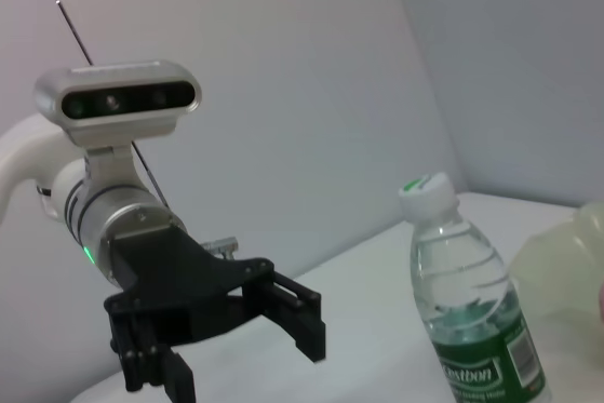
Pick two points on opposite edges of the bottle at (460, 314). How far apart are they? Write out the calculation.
Real size ≈ 5.8 cm
Endpoints: (426, 329), (516, 292)
Apparent size = √((516 − 426)² + (329 − 292)²) = 97 px
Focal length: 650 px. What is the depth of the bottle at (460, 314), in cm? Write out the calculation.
Depth = focal length × real size ÷ apparent size = 650 × 5.8 ÷ 97 = 38.9 cm
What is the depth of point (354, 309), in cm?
71.1
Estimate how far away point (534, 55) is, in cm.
66.2
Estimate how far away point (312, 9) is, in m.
0.82
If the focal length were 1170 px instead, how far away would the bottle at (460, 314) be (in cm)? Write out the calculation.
Depth = focal length × real size ÷ apparent size = 1170 × 5.8 ÷ 97 = 70.0 cm
